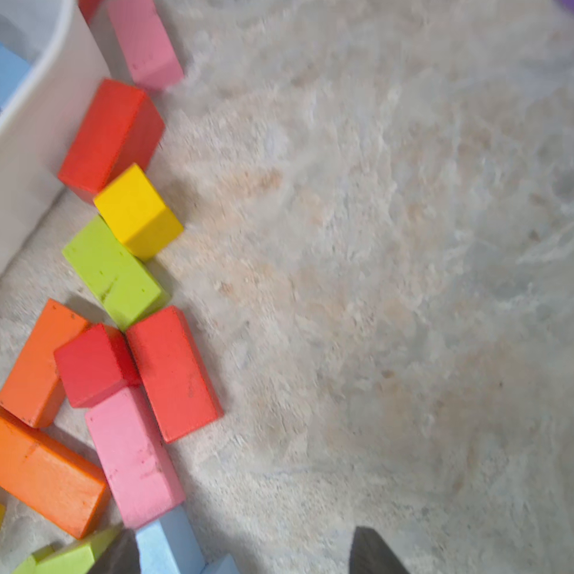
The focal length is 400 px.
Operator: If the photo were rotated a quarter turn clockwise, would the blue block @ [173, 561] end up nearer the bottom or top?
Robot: Top
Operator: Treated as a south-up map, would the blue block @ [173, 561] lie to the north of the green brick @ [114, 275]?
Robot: Yes
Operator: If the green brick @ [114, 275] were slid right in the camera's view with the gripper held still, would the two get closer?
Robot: Yes
